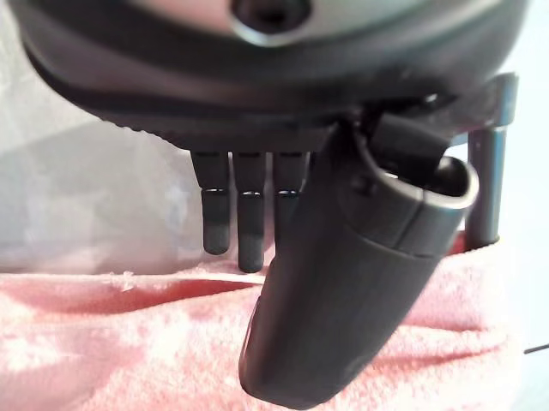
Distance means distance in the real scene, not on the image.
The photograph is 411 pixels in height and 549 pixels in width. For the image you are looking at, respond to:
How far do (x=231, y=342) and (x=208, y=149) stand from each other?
0.09 metres

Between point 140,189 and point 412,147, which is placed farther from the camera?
point 140,189

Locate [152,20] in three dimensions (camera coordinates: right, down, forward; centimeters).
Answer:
(-1.8, -2.8, 3.8)

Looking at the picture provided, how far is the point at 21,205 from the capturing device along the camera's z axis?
149 millimetres

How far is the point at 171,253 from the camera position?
0.16 metres

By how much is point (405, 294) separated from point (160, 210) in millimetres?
142

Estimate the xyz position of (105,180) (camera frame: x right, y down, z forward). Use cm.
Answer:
(-9.7, -1.9, 14.8)

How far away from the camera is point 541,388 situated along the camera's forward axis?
0.825ft

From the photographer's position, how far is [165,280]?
14.3cm

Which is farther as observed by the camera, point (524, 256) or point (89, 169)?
point (524, 256)

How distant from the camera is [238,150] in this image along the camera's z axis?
0.09 m

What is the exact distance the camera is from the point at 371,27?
37 millimetres

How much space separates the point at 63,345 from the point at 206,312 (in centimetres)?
8.6

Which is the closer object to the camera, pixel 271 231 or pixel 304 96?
pixel 304 96

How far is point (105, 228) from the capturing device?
155mm

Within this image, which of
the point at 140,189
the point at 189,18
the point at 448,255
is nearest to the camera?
the point at 189,18

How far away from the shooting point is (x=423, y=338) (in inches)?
4.81

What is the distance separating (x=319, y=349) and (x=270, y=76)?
0.06 m

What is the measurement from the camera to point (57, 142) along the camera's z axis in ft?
0.46

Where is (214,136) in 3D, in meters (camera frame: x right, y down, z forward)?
(-0.019, -0.024, 0.080)

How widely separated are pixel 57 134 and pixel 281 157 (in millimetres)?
120

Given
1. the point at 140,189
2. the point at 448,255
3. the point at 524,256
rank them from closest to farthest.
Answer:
the point at 448,255 < the point at 140,189 < the point at 524,256
